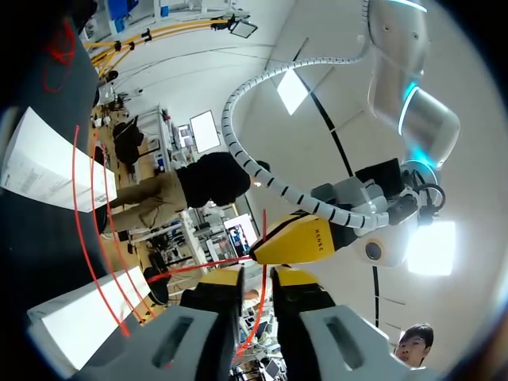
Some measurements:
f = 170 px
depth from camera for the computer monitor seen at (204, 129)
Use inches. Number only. 88.9
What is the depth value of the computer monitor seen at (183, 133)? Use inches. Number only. 86.3
